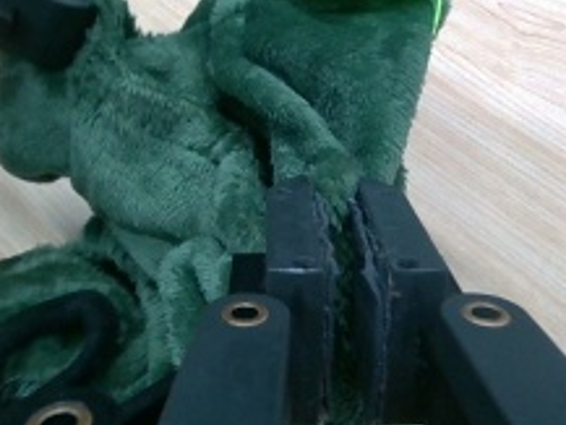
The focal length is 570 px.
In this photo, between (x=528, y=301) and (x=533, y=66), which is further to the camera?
(x=533, y=66)

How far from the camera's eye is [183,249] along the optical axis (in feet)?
0.405

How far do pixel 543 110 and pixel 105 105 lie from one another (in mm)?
189

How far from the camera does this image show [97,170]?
6.09 inches

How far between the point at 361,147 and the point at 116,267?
0.099 metres

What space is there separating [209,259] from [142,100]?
5.2cm

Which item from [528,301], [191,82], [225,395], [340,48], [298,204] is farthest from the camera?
[528,301]

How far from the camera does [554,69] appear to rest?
0.262m

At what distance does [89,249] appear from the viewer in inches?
7.51

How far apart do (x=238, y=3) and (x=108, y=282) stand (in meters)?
0.092

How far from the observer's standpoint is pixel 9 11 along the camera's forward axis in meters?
0.145

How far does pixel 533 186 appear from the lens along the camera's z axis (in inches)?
8.86

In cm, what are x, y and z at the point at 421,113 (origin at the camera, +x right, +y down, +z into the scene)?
(6.2, -4.5, 25.4)

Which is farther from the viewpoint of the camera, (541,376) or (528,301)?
(528,301)

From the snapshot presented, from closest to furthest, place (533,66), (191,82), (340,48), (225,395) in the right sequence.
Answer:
(225,395)
(340,48)
(191,82)
(533,66)

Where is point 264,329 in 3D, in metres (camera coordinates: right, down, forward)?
(-0.002, 0.014, 0.067)

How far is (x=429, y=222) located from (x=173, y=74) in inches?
4.60

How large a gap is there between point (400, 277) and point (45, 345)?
0.123 m

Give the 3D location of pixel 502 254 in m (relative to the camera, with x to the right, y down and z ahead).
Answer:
(0.080, 0.015, 0.209)

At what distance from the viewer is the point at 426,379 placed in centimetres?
7.7

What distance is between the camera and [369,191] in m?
0.098

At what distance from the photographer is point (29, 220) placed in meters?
0.241

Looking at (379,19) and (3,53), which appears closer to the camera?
(379,19)
